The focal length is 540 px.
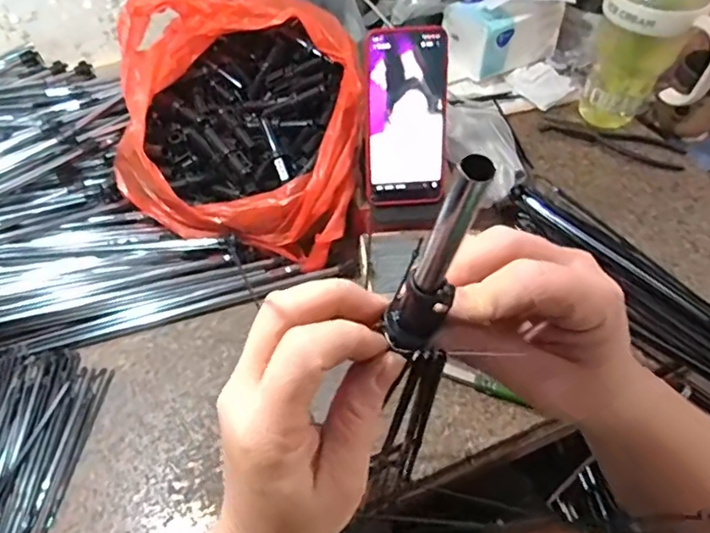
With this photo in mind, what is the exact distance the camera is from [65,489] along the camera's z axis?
414 mm

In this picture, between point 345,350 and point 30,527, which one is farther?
point 30,527

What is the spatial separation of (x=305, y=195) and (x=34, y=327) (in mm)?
290

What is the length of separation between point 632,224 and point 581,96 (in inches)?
8.88

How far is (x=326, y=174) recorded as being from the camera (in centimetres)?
51.1

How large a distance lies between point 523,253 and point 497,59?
604mm

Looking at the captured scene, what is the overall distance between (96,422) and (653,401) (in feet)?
1.36

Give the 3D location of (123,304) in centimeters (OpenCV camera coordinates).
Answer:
(-23.5, 3.8, 52.5)

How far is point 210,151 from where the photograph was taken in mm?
540

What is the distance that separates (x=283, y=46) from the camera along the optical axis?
1.904 feet

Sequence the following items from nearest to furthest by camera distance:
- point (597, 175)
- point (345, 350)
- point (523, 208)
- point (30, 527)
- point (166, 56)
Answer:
point (345, 350) < point (30, 527) < point (166, 56) < point (523, 208) < point (597, 175)

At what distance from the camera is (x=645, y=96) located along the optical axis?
0.83 metres

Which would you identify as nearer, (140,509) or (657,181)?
(140,509)

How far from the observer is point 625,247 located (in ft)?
1.92

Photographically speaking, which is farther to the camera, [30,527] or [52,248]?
[52,248]

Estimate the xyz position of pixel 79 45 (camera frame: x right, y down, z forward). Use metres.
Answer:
(-0.382, -0.306, 0.707)

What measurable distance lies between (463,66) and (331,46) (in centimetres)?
29.3

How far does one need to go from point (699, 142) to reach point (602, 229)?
365 millimetres

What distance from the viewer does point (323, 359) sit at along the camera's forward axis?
187 millimetres

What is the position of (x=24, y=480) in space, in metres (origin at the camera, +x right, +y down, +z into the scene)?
(-0.266, 0.171, 0.413)

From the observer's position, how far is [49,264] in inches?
20.61

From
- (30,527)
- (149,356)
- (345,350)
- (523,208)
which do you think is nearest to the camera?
(345,350)

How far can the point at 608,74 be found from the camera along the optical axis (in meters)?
0.73
